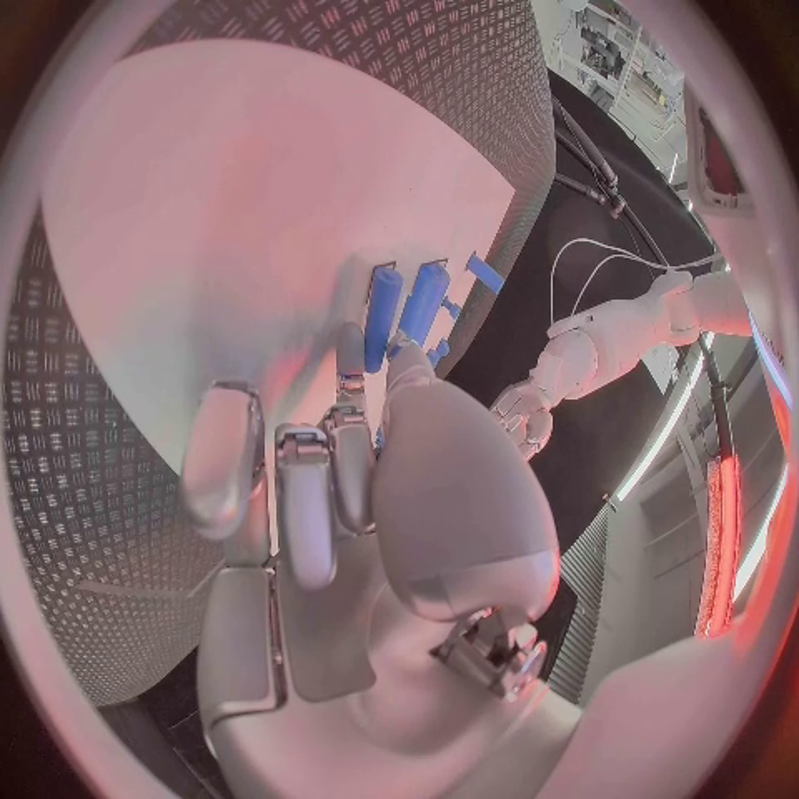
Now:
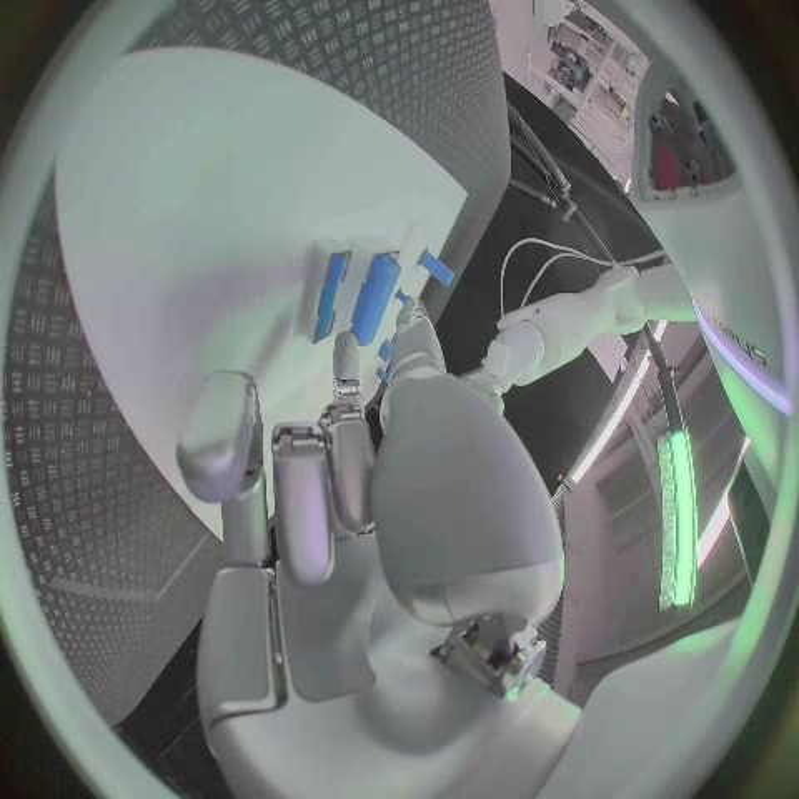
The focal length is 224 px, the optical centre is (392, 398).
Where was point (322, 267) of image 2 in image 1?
[363, 280]
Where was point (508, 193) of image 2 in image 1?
[554, 189]
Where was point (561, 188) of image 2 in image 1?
[610, 183]
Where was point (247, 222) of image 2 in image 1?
[275, 235]
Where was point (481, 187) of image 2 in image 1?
[528, 182]
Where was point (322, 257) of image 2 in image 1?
[363, 269]
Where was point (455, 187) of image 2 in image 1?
[501, 183]
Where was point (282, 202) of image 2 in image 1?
[315, 211]
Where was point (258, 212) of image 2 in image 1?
[288, 223]
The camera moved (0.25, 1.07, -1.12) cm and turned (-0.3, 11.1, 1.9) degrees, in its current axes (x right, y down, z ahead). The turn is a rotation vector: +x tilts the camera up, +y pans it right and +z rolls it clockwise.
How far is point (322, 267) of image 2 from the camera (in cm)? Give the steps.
Match in image 1: (363, 280)
Lens distortion: too large to triangulate
Depth by eye: about 11.6 cm
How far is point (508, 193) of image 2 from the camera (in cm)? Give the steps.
Match in image 1: (554, 189)
Lens distortion: too large to triangulate
Depth by eye: about 55.6 cm
